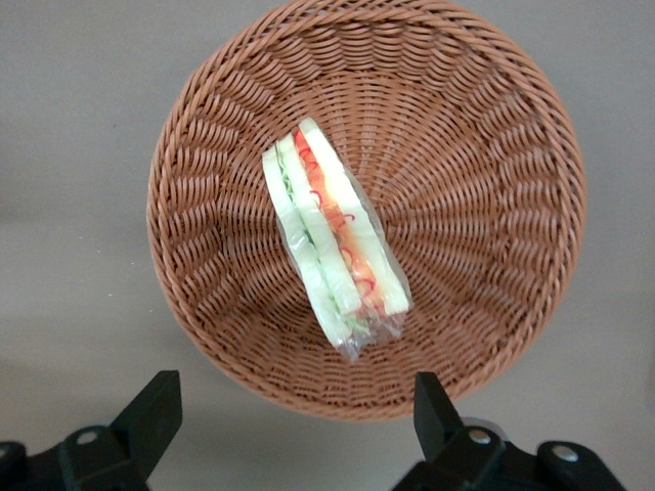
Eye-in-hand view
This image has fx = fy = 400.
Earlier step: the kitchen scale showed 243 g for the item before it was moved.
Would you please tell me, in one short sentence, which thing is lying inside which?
The wrapped sandwich is in the wicker basket.
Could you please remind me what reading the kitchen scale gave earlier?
243 g
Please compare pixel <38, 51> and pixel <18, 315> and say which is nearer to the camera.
Pixel <38, 51>
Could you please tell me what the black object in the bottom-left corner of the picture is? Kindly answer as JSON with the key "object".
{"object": "gripper finger"}
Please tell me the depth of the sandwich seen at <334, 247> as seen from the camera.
Roughly 8.7 in
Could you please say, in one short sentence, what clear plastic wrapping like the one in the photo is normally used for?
It is used to keep things fresh and clean.
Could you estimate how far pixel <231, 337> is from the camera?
Roughly 12.0 in
